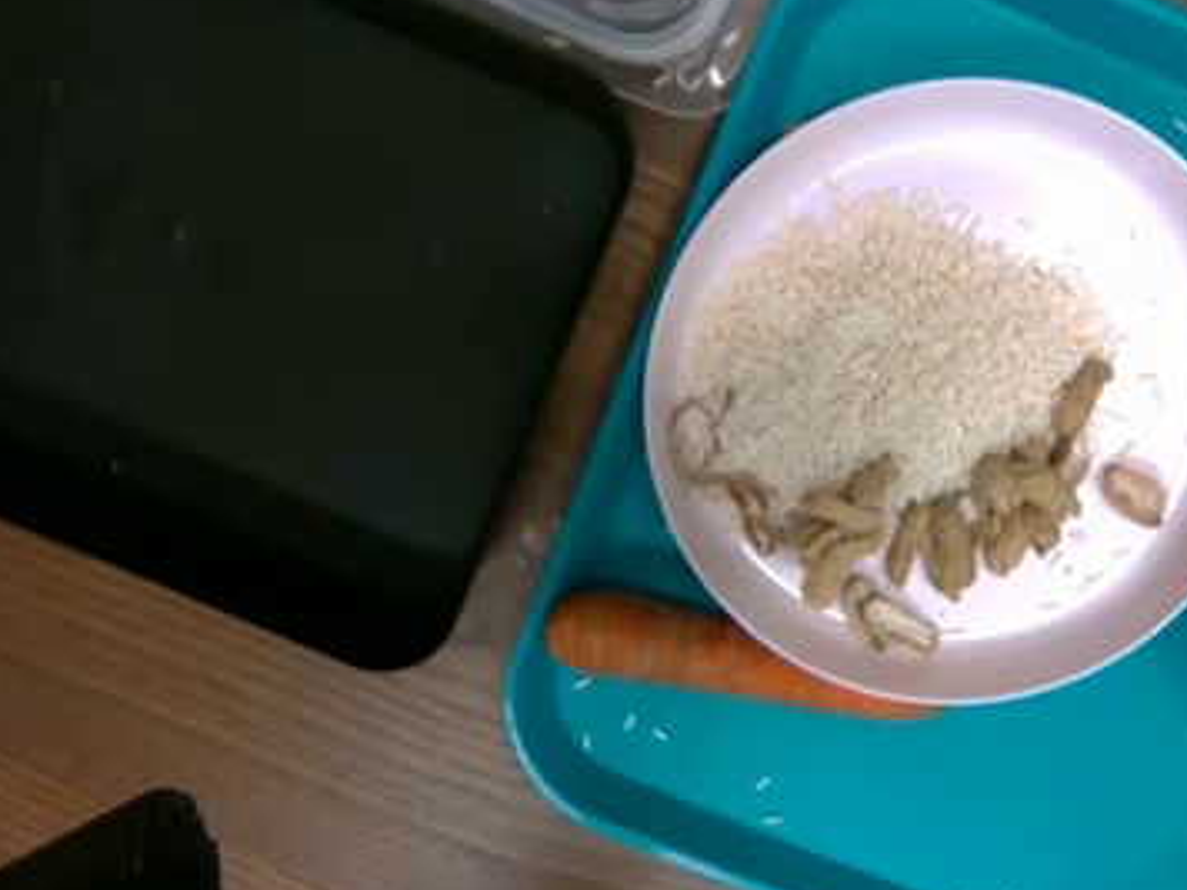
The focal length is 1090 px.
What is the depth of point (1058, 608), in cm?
34.5
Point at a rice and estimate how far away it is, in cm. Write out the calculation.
Position in the image: (898, 338)
Edge pixels: (720, 454), (1026, 258)
Size in pixels = sqrt((1026 - 720)^2 + (454 - 258)^2) = 363 px
Real size: about 10.9 cm
Depth = focal length * real size / size in pixels = 1090 * 10.9 / 363 = 32.7 cm
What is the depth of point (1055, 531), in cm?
33.5
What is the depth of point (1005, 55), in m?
0.318
